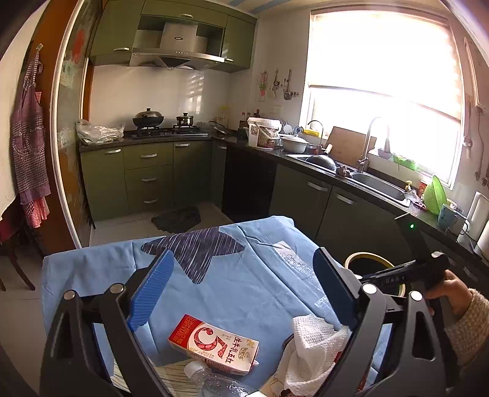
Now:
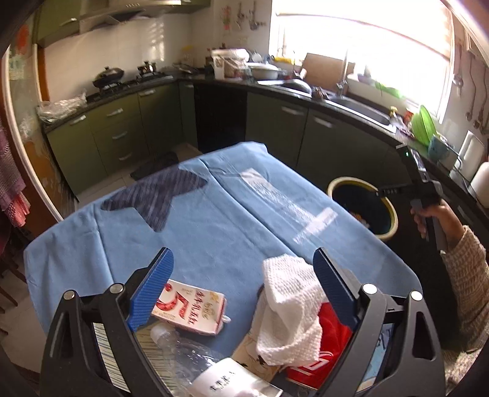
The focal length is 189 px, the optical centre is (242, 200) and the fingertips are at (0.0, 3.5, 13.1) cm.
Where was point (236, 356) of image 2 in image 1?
[263, 391]
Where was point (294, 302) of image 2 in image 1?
[319, 348]
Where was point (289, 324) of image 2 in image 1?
[312, 365]
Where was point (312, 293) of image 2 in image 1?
[333, 342]
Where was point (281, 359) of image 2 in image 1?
[306, 391]
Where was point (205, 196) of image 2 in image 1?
[241, 260]
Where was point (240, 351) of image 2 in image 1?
[265, 388]
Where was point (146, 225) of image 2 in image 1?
[185, 276]
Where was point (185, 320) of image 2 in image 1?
[223, 359]
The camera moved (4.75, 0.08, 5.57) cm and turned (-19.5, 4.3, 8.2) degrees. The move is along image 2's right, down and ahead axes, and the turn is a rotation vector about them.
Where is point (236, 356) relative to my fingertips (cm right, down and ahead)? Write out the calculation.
In image 1: (263, 391)
Lens distortion: too large to triangulate
Depth ≈ 15.7 cm
Right of the camera ≈ -0.7 cm
Down from the camera ≈ 17.6 cm
From the fingertips = (right, down, depth) − fingertips = (-0.7, 17.6, 15.7) − (0.0, 3.5, 13.1) = (-0.7, 14.1, 2.6) cm
Between the fingers? no
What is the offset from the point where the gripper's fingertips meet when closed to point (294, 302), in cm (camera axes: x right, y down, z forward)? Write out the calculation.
In image 1: (319, 348)
Lens distortion: too large to triangulate
Depth ≈ 15.5 cm
Right of the camera ≈ 4.9 cm
Down from the camera ≈ 9.8 cm
From the fingertips = (right, down, depth) − fingertips = (4.9, 9.8, 15.5) − (0.0, 3.5, 13.1) = (4.9, 6.3, 2.4) cm
Between the fingers? no
